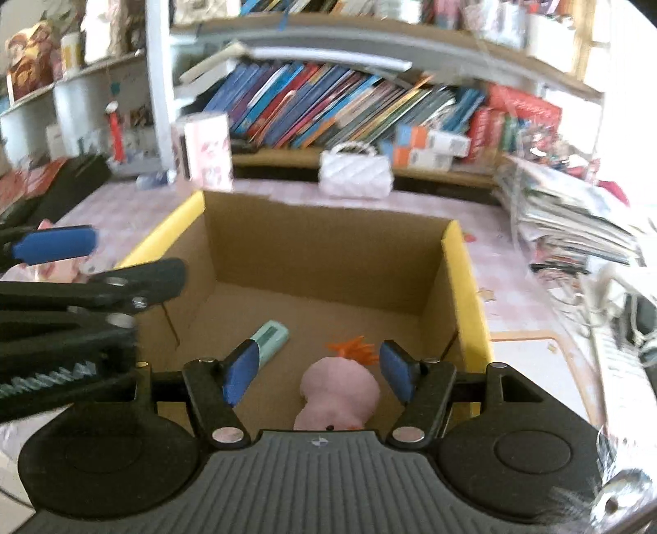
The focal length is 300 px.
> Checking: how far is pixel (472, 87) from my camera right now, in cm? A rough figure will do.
52
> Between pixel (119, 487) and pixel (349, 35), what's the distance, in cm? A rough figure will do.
69
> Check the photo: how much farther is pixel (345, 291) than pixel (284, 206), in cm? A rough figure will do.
5
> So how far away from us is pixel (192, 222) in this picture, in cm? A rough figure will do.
26
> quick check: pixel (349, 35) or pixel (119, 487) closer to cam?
pixel (119, 487)
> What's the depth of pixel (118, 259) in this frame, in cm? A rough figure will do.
37
